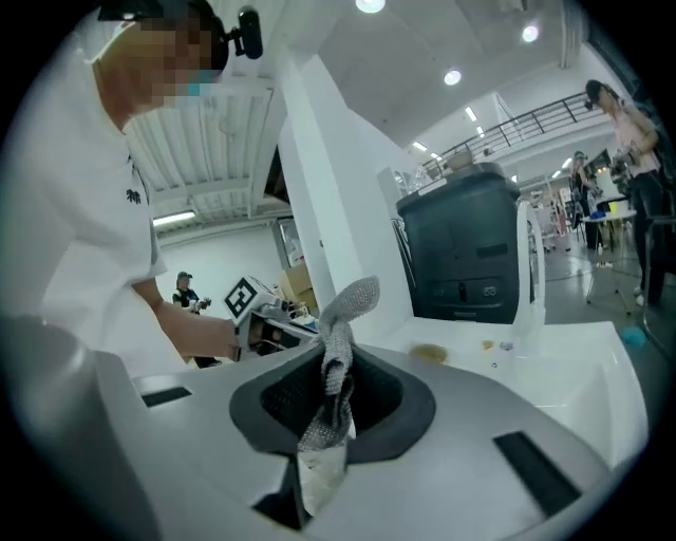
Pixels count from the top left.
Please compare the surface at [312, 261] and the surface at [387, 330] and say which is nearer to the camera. surface at [387, 330]
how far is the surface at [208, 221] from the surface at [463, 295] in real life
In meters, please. 4.11
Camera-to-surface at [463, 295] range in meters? 0.58
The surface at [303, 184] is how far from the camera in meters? 1.37
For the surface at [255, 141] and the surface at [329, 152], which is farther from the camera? surface at [255, 141]
